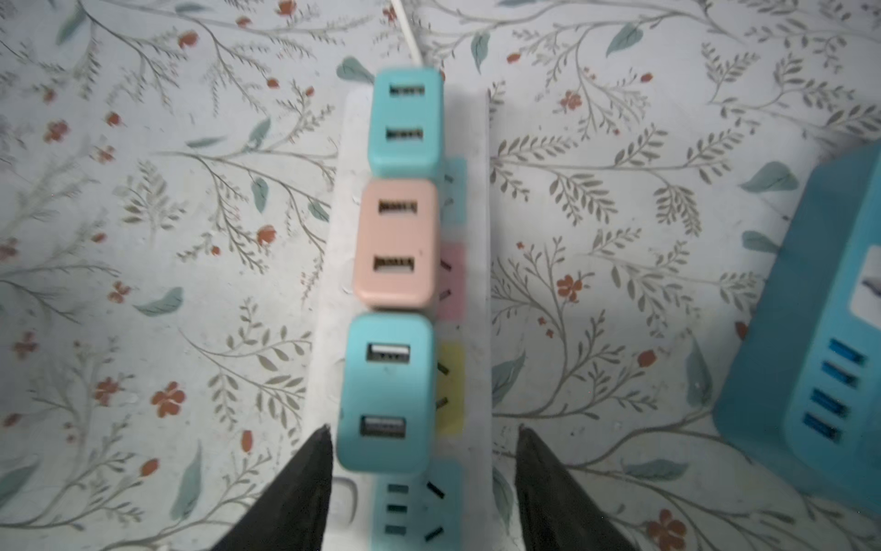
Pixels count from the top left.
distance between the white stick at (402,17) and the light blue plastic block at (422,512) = 25 centimeters
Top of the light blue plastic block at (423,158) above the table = 8 centimeters
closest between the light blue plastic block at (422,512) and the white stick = the light blue plastic block
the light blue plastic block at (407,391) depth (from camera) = 9 centimeters
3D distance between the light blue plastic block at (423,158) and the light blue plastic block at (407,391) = 7 centimeters
